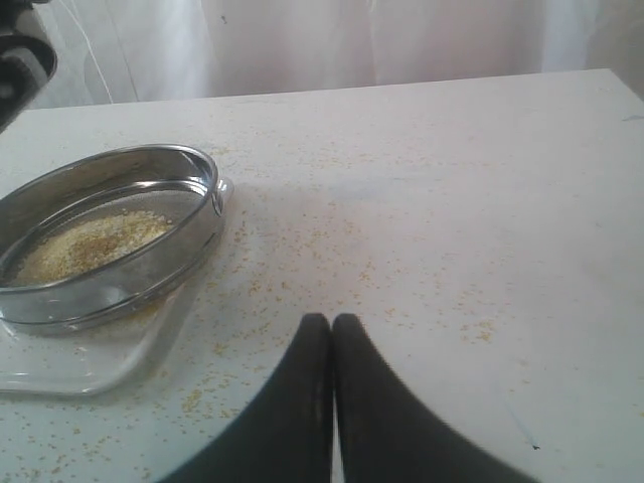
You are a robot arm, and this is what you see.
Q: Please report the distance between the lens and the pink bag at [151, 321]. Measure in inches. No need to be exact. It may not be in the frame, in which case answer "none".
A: none
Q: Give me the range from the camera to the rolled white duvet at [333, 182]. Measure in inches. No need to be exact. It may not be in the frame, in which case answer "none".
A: none
